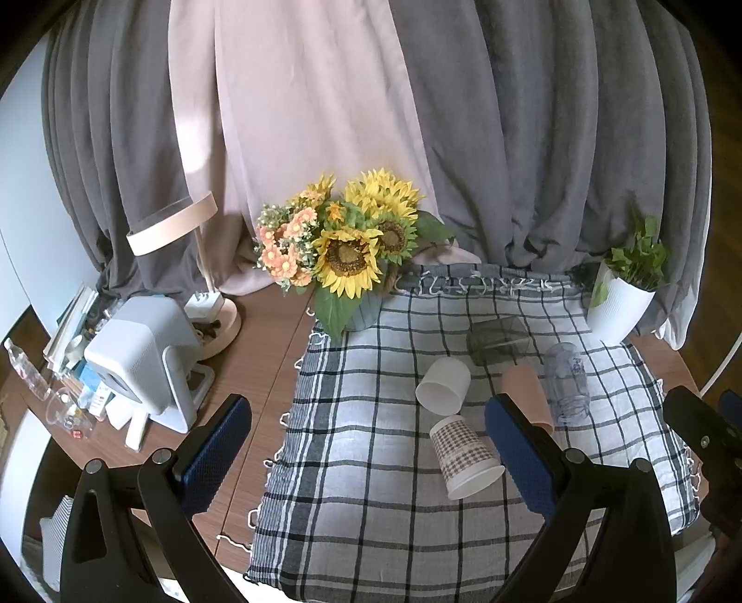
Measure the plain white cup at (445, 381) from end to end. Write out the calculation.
Physical size ≈ 8.5 cm
Opposite edges: (431, 412), (457, 359)
Apparent size = √((457 - 431)² + (412 - 359)²) = 59 px
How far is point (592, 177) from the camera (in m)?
0.421
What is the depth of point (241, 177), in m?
0.492
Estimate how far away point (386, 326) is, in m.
0.545
